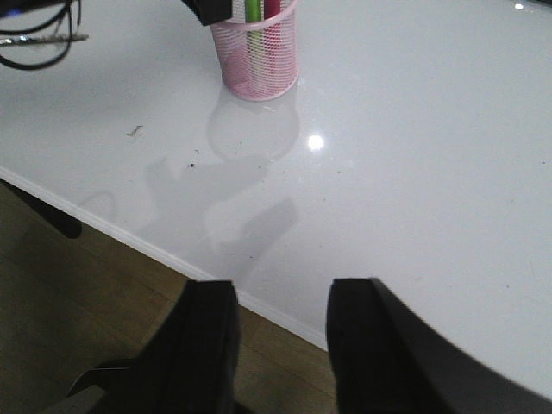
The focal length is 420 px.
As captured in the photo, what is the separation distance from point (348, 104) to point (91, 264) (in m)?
0.979

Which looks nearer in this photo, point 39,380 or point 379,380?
point 379,380

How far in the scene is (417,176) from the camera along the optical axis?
0.388 m

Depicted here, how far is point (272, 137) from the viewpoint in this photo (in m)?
0.417

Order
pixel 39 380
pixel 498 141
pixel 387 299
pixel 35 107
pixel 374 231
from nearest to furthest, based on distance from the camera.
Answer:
pixel 387 299 < pixel 374 231 < pixel 498 141 < pixel 35 107 < pixel 39 380

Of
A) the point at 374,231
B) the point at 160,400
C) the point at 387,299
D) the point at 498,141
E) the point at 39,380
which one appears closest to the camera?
the point at 160,400

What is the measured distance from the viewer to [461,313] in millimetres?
332

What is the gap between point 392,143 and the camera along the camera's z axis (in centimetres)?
40.5

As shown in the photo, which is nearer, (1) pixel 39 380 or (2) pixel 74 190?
(2) pixel 74 190

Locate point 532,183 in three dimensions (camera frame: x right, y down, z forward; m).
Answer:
(0.228, -0.012, 0.377)

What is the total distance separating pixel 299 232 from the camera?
0.371m

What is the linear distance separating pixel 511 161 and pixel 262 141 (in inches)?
9.00

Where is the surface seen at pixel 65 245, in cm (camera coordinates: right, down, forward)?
(-58.2, 13.6, 120.2)

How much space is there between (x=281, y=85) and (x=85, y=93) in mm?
210

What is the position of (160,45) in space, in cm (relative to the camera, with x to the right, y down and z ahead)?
(-12.7, -17.1, 48.1)

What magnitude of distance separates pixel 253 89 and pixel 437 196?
20.2 cm

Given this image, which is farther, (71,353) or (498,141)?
(71,353)

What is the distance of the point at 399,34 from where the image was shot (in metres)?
0.465

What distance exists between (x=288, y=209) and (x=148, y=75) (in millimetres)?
221

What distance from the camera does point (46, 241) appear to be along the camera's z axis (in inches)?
47.66

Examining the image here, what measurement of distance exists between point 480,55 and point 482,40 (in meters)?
0.021

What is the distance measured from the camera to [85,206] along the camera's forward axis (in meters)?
0.395

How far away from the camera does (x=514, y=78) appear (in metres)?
0.429
